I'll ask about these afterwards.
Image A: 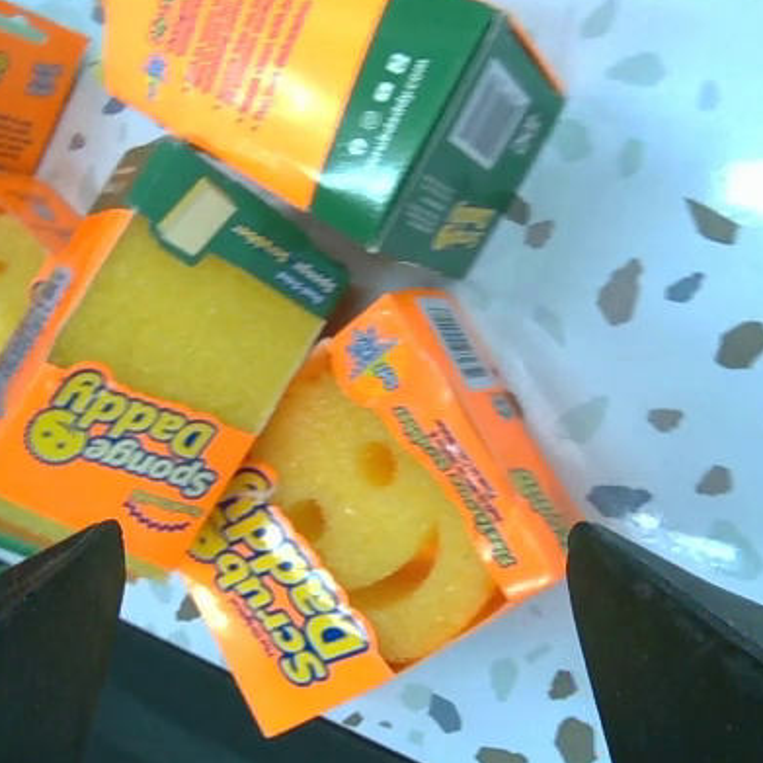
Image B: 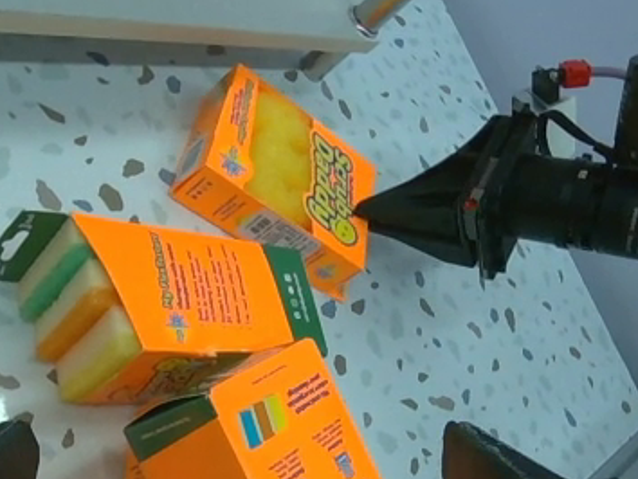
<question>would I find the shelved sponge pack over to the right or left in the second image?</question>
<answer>left</answer>
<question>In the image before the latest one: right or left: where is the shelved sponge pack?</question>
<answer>left</answer>
